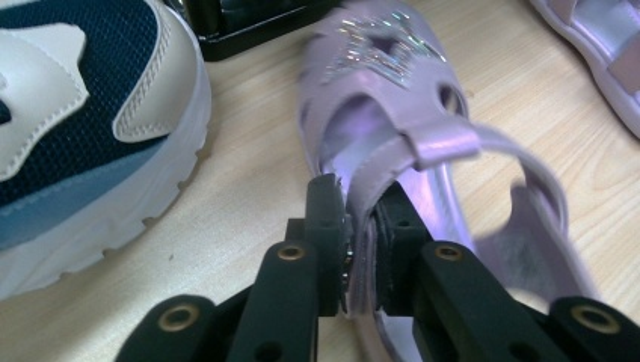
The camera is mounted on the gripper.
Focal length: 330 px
> The spot at pixel column 293, row 134 and the spot at pixel column 491, row 27: how much farther off is the second one?
A: 49 millimeters
B: 157 millimeters
C: 88 millimeters
D: 28 millimeters
A
> The spot at pixel column 47, row 299 and the spot at pixel column 615, row 121: how much farther off is the second one?
A: 74 millimeters
B: 142 millimeters
C: 38 millimeters
A
> The spot at pixel column 350, row 205 and the spot at pixel column 304, row 211: how much farther off is the second one?
A: 27 millimeters
B: 13 millimeters
C: 111 millimeters
D: 55 millimeters
D
> What's the z-distance of the spot at pixel column 236, row 178 from the camera?
A: 84 millimeters
B: 149 millimeters
B
